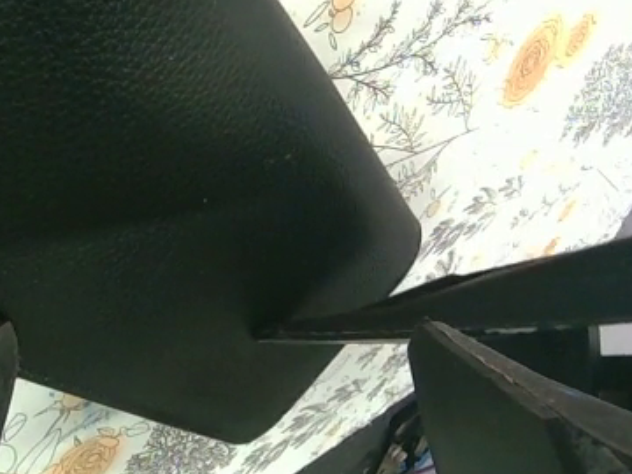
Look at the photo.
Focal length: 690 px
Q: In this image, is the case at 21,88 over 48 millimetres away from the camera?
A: Yes
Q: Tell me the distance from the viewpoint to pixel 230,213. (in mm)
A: The range from the camera to pixel 230,213 is 173 millimetres.
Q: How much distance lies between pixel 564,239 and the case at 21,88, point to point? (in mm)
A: Going straight from pixel 564,239 to the case at 21,88 covers 498 millimetres.
